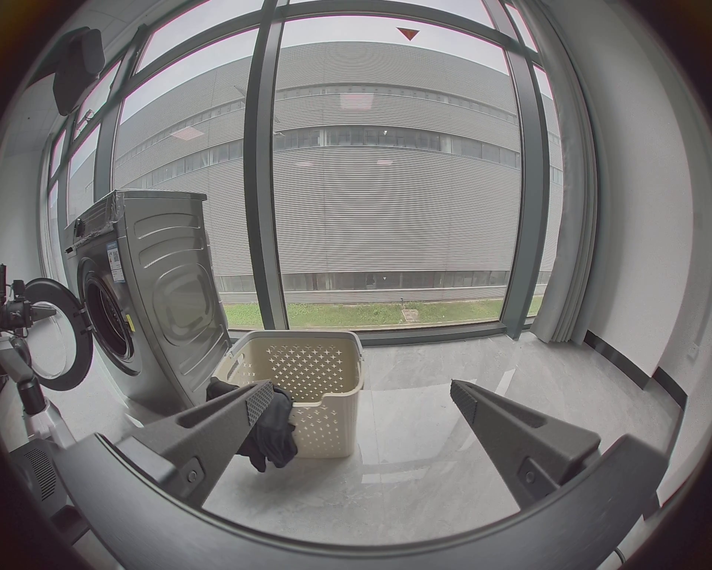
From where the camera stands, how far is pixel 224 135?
2.403ft

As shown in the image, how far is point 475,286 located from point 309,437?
1148mm

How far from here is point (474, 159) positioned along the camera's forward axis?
82.5 cm

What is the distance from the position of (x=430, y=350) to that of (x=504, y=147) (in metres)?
1.267

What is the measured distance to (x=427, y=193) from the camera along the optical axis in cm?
89.3

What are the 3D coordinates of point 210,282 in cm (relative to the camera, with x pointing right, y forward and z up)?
(-60.1, 68.0, 0.7)

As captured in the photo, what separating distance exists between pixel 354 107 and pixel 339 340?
3.412 ft

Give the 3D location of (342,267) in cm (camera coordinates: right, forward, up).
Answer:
(-7.4, 100.7, 9.3)

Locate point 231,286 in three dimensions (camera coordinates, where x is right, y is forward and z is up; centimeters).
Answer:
(-72.5, 100.0, -1.2)

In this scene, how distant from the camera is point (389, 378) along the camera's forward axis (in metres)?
0.838

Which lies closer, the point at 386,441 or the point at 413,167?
the point at 386,441

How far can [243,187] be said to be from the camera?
2.720 ft

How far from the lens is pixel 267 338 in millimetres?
599

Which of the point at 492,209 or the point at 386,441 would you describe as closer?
the point at 386,441

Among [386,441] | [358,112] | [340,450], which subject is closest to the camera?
[340,450]

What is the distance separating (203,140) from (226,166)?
25.6cm

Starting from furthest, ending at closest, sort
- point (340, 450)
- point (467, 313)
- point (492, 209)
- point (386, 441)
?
point (467, 313) → point (492, 209) → point (386, 441) → point (340, 450)

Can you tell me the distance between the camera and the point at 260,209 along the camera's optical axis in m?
0.774

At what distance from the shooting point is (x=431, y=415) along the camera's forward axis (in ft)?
2.068

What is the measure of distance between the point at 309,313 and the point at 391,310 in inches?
18.52

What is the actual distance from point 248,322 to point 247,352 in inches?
24.94

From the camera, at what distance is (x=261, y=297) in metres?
0.882

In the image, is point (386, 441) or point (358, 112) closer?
point (386, 441)
